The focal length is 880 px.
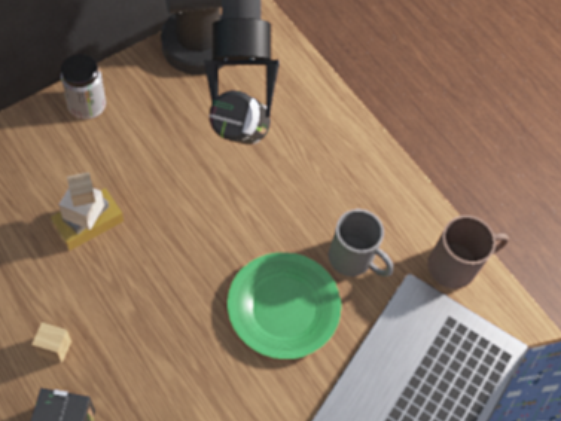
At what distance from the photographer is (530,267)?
6.850 feet

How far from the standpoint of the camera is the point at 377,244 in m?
1.294

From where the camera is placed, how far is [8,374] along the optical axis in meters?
1.251

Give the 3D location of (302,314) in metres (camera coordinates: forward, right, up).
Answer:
(1.326, 0.034, -0.158)

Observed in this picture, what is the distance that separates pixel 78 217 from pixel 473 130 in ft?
4.162

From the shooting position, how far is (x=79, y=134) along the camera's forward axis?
1.443 meters

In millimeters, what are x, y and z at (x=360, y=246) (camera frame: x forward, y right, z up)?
(1388, 128, -57)

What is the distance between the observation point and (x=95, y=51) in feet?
5.373

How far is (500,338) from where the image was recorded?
132.7 cm

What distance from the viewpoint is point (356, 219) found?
4.403ft

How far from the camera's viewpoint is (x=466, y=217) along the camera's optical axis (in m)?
1.322

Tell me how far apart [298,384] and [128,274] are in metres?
0.308
